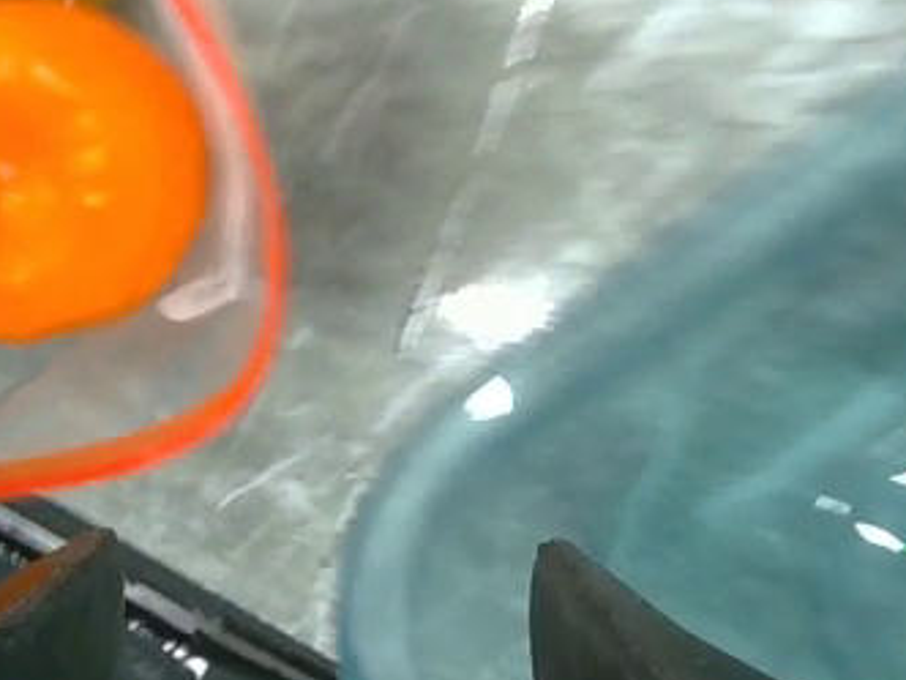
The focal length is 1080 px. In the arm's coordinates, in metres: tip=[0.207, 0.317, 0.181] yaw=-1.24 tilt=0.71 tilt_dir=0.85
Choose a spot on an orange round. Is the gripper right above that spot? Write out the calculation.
Orange round: at (36, 148)
Spot straight below the gripper: (581, 346)
Offset right in the image ≈ -0.108 m
Offset up in the image ≈ 0.055 m
Image right, in the arm's axes = (cos(yaw), sin(yaw)) = (cos(-1.24), sin(-1.24)) = (0.325, -0.946)
Image up, in the arm's axes = (-sin(yaw), cos(yaw)) = (0.946, 0.325)
Move = offset right · image right + offset up · image up = -0.108 · (0.325, -0.946) + 0.055 · (0.946, 0.325) = (0.017, 0.120) m
Goal = tip + move = (0.207, 0.317) + (0.017, 0.120) = (0.224, 0.437) m
Length of the move = √(0.017² + 0.120²) = 0.121 m
Lined up (within 0.02 m)? 0.121 ≥ 0.02, so no
